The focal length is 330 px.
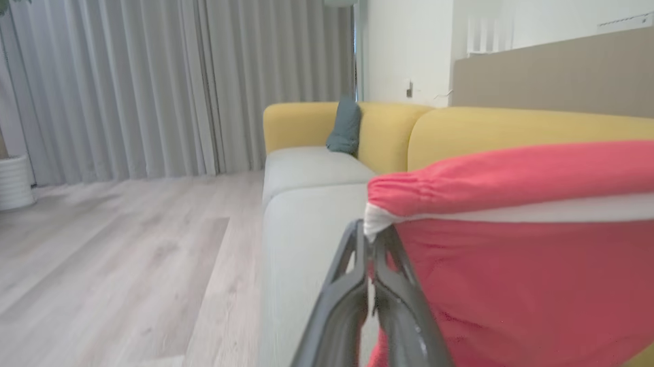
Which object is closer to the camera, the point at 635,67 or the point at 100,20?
the point at 635,67

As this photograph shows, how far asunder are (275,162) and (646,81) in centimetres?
173.5

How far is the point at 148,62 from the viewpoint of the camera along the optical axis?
3200mm

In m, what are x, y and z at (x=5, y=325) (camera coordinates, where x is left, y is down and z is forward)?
(1.120, 0.495, 1.208)

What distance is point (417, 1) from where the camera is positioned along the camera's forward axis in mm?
1943

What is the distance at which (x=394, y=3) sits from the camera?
7.616 ft

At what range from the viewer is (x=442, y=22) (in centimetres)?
166.8

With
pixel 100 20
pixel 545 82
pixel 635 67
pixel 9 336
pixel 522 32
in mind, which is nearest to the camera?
pixel 635 67

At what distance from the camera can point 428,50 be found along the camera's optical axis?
6.101ft

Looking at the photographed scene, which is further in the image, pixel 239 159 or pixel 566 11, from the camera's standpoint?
pixel 239 159

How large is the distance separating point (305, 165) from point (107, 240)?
1150 mm

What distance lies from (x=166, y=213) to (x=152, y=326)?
130.4 centimetres

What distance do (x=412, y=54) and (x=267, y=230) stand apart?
5.080 feet

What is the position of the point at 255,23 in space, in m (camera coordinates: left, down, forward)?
(0.661, -1.506, 3.291)

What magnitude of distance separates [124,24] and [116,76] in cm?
45.4

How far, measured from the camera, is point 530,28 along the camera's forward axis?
4.706 ft

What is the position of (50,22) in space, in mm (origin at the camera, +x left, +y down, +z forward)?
(2307, -1345, 3013)

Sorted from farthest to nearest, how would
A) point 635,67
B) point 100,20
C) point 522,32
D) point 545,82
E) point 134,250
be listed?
point 100,20 → point 134,250 → point 522,32 → point 545,82 → point 635,67

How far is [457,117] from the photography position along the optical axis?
112.3 cm

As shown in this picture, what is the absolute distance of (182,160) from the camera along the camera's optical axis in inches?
134.42

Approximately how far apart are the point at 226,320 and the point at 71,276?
85.4 centimetres

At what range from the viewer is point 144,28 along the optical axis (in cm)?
313.7

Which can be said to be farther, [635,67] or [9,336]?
[9,336]
